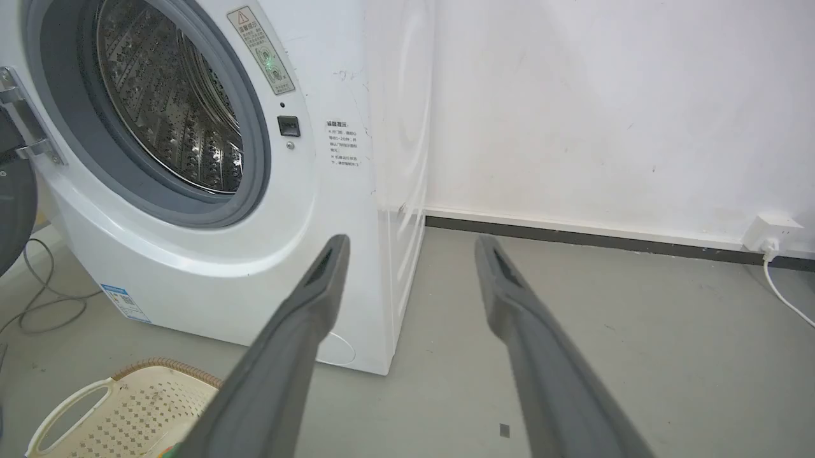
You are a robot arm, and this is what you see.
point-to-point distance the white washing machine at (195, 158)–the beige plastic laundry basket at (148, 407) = 506 mm
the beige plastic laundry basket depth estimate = 492 mm
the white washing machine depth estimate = 712 mm
